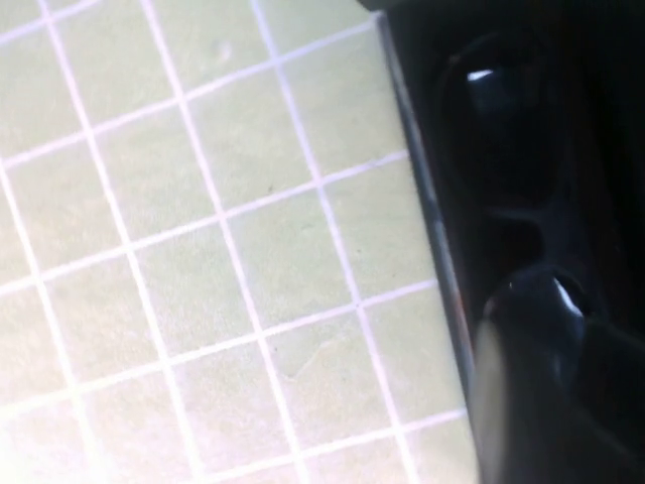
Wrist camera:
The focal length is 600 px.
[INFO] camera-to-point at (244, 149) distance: 23 centimeters
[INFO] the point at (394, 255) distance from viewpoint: 23 centimeters
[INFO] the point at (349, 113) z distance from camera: 23 centimeters
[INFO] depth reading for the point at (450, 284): 22 centimeters
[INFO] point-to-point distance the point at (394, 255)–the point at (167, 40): 12 centimeters
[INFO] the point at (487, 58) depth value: 21 centimeters
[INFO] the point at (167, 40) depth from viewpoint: 23 centimeters
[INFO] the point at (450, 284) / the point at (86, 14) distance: 17 centimeters
